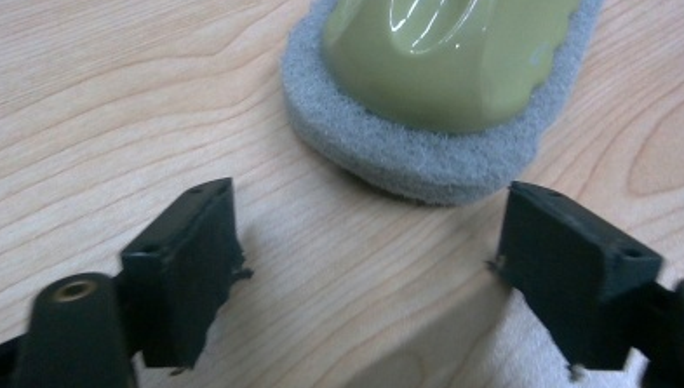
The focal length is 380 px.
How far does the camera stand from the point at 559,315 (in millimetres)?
72

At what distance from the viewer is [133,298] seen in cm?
6.1

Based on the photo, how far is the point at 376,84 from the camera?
0.296 ft

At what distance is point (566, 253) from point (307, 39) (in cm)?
8.6

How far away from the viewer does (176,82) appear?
12.9cm

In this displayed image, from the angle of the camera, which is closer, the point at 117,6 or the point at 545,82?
the point at 545,82

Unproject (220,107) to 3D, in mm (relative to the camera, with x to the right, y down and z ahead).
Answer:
(-41, -29, 125)

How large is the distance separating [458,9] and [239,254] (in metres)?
0.080

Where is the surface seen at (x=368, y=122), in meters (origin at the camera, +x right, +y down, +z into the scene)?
(0.006, -0.018, 0.094)

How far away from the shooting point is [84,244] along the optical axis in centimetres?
10.3

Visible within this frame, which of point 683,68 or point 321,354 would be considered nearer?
point 321,354

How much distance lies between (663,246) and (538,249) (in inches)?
2.28

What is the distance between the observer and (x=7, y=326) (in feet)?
0.306

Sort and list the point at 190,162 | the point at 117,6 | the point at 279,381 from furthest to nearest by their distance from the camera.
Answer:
the point at 117,6 → the point at 190,162 → the point at 279,381

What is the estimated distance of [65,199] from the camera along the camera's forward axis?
0.109m

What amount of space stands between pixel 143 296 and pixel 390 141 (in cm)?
6.2

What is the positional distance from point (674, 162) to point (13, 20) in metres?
0.236

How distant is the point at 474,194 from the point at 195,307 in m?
0.070

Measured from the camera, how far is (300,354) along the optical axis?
0.093 metres

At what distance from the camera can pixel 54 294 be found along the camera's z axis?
57 millimetres

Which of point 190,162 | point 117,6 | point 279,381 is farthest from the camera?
point 117,6

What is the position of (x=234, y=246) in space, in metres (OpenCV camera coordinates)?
(-0.026, 0.012, 0.089)

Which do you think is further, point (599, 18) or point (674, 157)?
point (599, 18)
